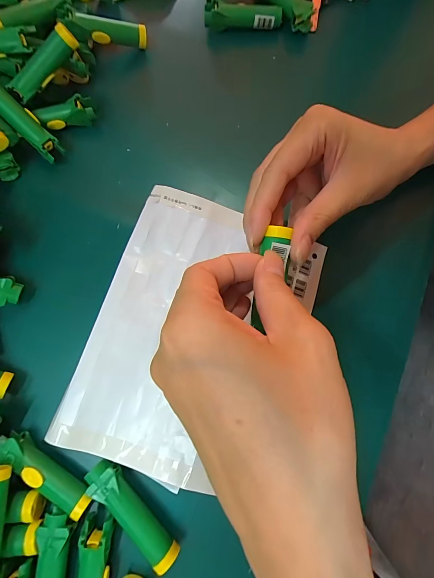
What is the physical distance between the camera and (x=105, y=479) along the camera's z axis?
22.2 centimetres

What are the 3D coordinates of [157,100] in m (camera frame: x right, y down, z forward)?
(-0.075, -0.237, 0.386)

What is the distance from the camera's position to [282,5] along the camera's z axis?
0.308 m

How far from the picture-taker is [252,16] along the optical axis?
30.8 cm

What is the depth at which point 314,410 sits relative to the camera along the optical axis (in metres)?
0.101

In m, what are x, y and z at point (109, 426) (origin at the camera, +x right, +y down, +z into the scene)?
(-0.078, 0.100, 0.232)

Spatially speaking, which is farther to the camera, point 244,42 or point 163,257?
point 244,42

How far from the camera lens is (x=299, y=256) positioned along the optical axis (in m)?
0.180

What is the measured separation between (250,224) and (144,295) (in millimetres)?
108

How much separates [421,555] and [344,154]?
26.5 centimetres

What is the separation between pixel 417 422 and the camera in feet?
0.917

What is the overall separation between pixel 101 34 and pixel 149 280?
0.249 metres

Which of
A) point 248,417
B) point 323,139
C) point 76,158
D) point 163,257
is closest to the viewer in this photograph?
point 248,417

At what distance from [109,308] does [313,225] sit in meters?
0.161

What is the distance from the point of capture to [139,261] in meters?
0.247

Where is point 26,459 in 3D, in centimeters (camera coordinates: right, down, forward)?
(-13.5, 12.1, 22.7)

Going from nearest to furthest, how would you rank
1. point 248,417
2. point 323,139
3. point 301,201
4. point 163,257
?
point 248,417 < point 323,139 < point 301,201 < point 163,257

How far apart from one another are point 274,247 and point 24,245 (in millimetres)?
226

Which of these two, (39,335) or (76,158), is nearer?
(39,335)

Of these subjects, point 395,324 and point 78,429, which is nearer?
point 78,429

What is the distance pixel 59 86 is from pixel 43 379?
0.283 meters

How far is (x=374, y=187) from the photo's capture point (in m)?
0.189

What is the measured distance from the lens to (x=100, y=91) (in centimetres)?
32.7
